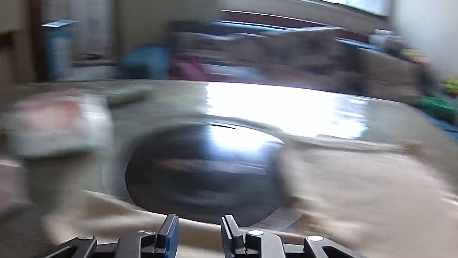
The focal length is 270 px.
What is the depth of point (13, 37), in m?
1.742
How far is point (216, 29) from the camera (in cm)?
177.9
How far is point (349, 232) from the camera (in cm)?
22.0
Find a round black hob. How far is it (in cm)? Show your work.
Location: (202, 176)
Endpoints: (126, 164), (281, 179)
Apparent size = √((281 − 126)² + (179 − 164)²) = 156 px
Actual size ≈ 18.7 cm
Distance = focal length × actual size ÷ apparent size = 270 × 18.7 ÷ 156 = 32.4 cm
